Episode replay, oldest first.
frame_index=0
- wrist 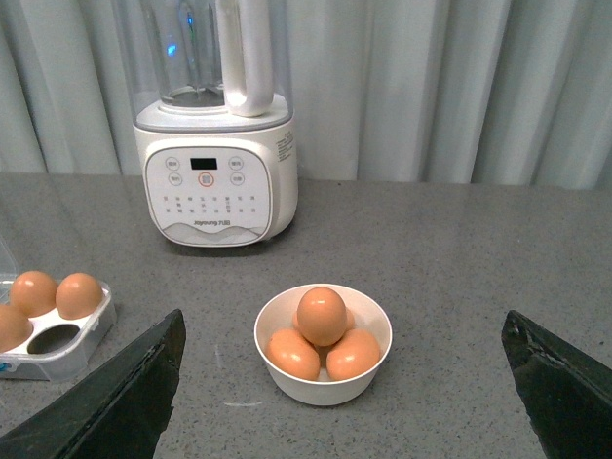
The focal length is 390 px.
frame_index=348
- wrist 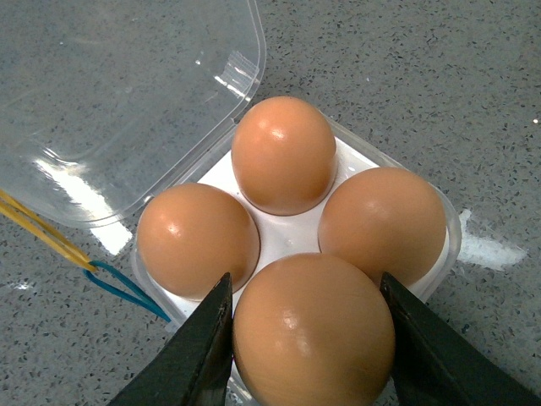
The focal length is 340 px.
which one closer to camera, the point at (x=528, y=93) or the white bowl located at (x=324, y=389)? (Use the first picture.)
the white bowl located at (x=324, y=389)
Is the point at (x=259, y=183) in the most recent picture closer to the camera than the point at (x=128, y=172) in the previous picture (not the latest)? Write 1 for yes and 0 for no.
1
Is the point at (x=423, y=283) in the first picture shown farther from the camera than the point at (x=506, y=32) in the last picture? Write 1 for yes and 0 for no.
1
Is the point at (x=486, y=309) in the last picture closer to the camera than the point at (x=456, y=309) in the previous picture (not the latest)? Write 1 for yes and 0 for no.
1
